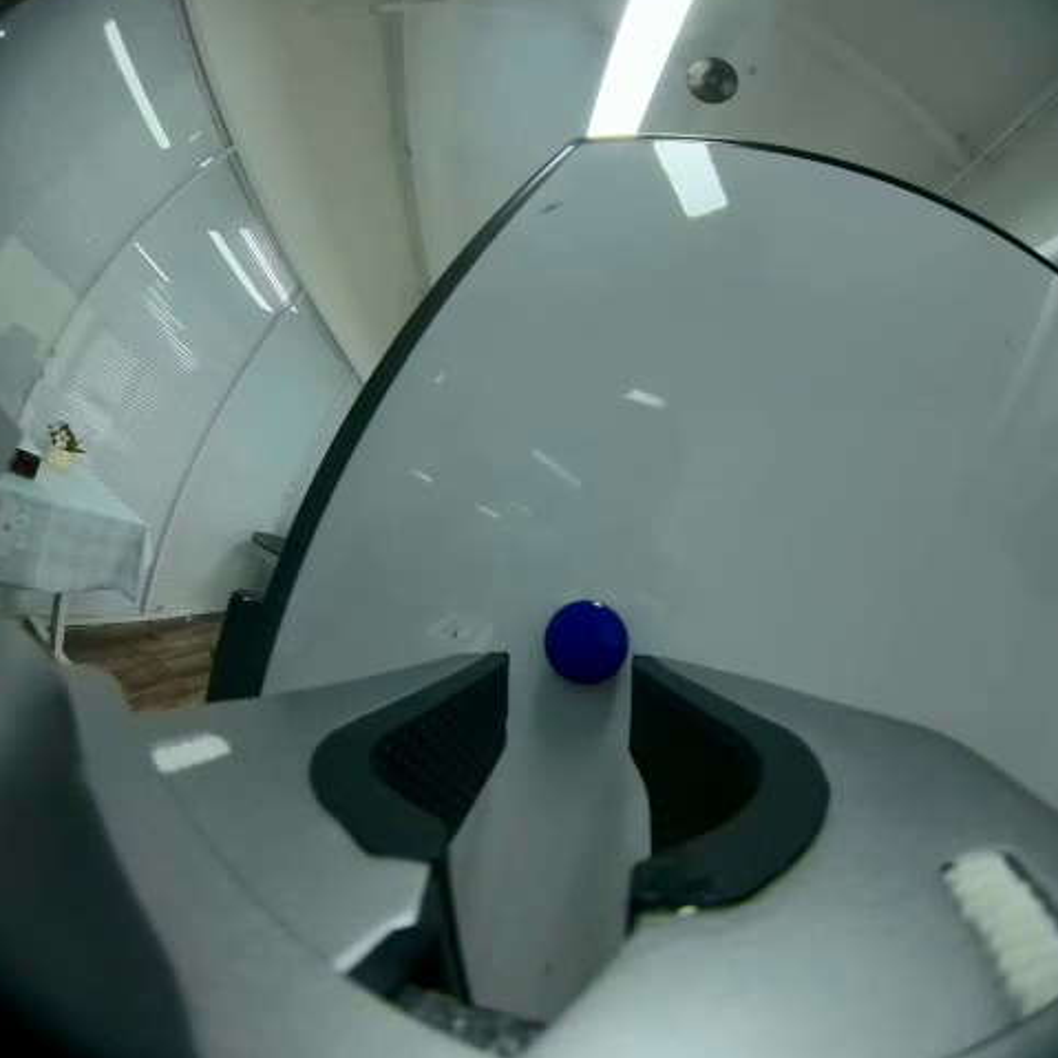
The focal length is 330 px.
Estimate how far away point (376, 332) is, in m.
2.630
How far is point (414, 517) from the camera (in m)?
0.149
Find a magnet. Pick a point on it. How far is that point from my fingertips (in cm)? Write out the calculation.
Where the fingertips would meet: at (546, 649), depth ≈ 10.7 cm
Magnet: at (586, 641), depth ≈ 11.1 cm
Ahead = object depth - fingertip depth = 11.1 - 10.7 = 0.4 cm
Right of the fingertips ≈ 1.4 cm
Down from the fingertips ≈ -0.1 cm
Total distance = √(ahead² + right² + down²) = √(0.4² + 1.4² + (-0.1)²) = 1.5 cm
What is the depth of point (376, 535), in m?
0.150
